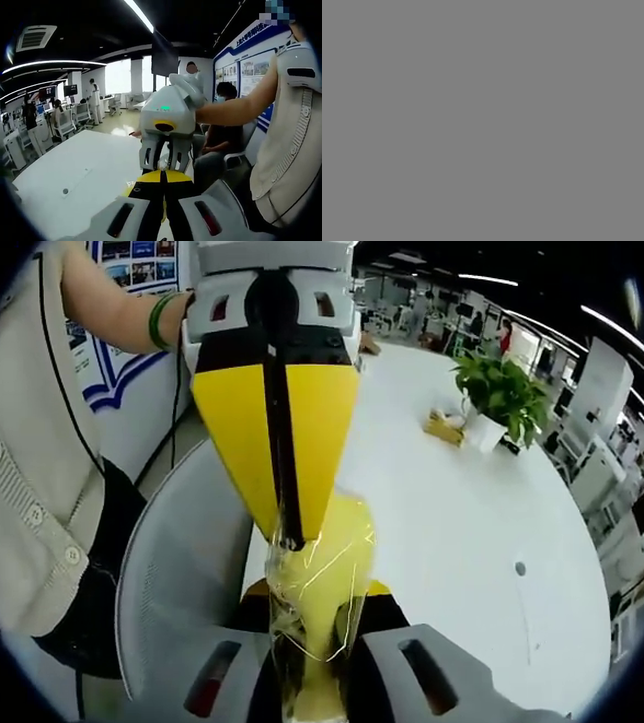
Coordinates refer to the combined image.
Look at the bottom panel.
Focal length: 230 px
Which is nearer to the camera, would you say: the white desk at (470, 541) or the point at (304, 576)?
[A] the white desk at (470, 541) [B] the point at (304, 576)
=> [B] the point at (304, 576)
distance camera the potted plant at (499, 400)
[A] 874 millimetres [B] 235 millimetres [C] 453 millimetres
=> [C] 453 millimetres
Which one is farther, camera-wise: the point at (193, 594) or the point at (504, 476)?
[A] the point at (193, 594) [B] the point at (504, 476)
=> [B] the point at (504, 476)
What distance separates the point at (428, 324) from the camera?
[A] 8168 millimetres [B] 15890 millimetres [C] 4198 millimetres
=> [C] 4198 millimetres
